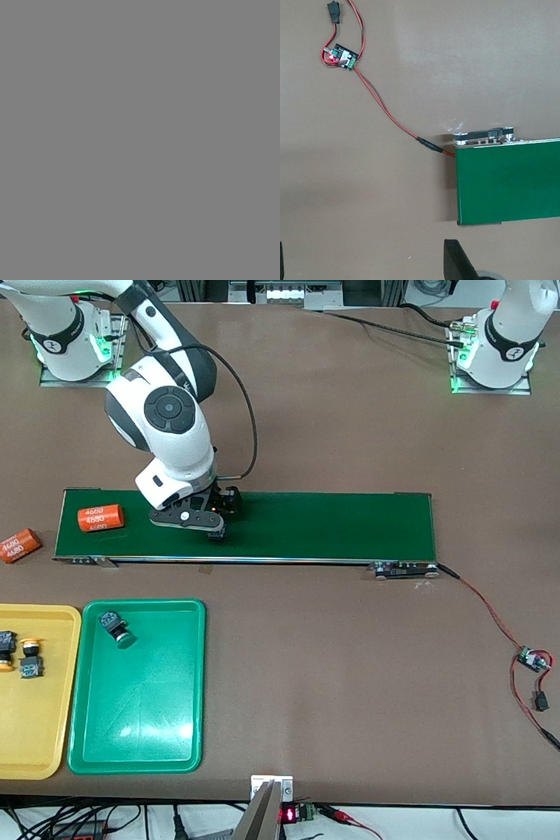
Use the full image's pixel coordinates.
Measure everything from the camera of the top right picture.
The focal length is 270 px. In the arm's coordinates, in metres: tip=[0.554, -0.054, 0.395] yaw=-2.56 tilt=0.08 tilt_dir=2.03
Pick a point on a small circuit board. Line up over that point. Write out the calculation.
Small circuit board: pixel (344, 58)
Going straight down, the gripper lands at: (379, 140)
Gap right in the picture ≈ -0.063 m
Gap up in the picture ≈ 0.164 m
Picture right, in the arm's axes = (cos(yaw), sin(yaw)) = (cos(-2.56), sin(-2.56)) = (-0.836, -0.549)
Picture up, in the arm's axes = (-sin(yaw), cos(yaw)) = (0.549, -0.836)
Move = gap right * picture right + gap up * picture up = -0.063 * (-0.836, -0.549) + 0.164 * (0.549, -0.836) = (0.143, -0.103) m
Target = tip + move = (0.554, -0.054) + (0.143, -0.103) = (0.697, -0.157) m
Length of the move = sqrt(0.143^2 + (-0.103)^2) = 0.176 m
Lined up before moving (within 0.02 m)? 0.176 >= 0.02, so no
